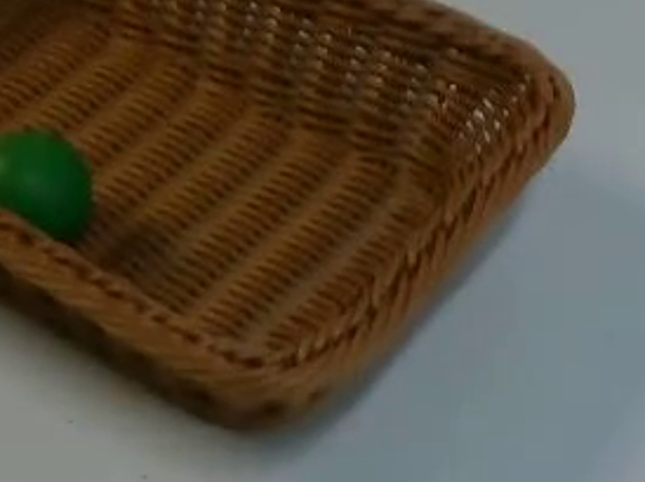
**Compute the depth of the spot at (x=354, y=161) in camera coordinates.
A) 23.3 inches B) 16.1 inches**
A) 23.3 inches

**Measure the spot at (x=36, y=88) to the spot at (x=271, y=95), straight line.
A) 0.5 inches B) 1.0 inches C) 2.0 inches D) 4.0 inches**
D) 4.0 inches

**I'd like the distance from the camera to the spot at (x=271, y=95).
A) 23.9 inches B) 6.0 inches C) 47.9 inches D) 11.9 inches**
A) 23.9 inches

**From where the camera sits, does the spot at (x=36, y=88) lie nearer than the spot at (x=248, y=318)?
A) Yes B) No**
B) No

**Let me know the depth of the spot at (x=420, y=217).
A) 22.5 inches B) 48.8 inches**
A) 22.5 inches

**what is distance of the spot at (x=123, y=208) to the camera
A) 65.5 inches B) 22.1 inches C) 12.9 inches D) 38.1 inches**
B) 22.1 inches

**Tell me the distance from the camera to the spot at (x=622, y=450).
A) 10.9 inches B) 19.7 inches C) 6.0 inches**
B) 19.7 inches

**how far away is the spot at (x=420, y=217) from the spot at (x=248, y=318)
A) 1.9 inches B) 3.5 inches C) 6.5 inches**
B) 3.5 inches

